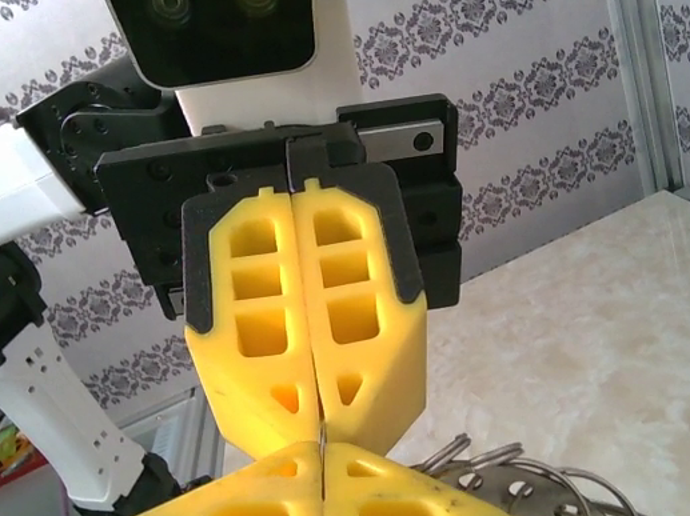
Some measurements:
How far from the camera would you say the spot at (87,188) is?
Approximately 24.9 centimeters.
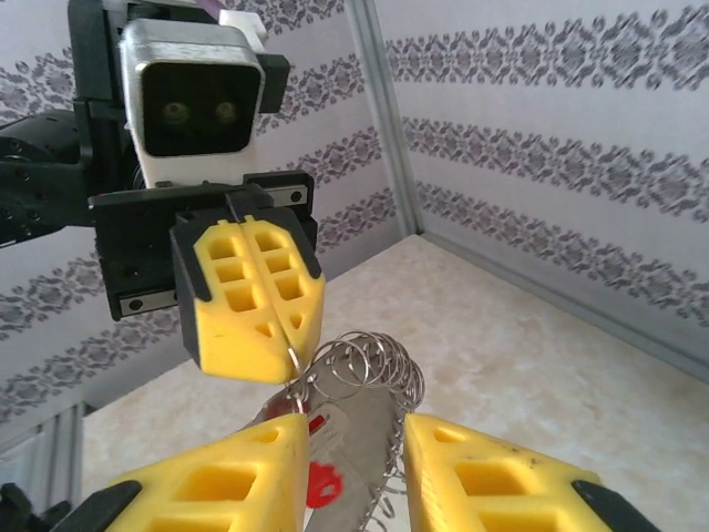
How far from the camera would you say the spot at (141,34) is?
Approximately 13.8 centimeters.
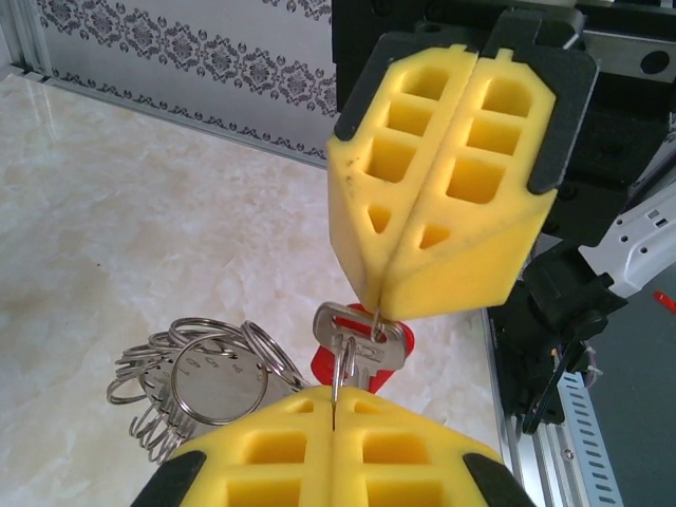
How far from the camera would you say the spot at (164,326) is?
Approximately 40.5 centimeters.
